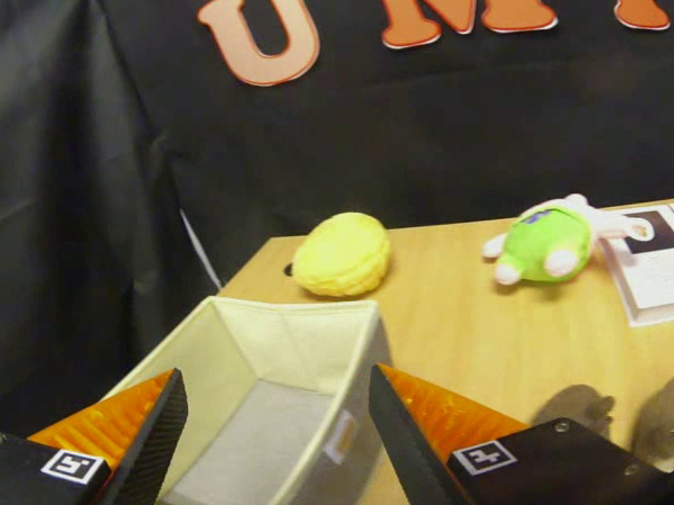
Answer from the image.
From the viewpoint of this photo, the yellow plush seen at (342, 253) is 55.5 cm away.
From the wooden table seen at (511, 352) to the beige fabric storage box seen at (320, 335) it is 24.3 cm.
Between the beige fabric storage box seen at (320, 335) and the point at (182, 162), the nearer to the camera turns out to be the beige fabric storage box seen at (320, 335).
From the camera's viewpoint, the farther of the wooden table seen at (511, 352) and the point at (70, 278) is the point at (70, 278).
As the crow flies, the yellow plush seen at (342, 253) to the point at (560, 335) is 34.3 cm.
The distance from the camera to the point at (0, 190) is 58.1 cm.
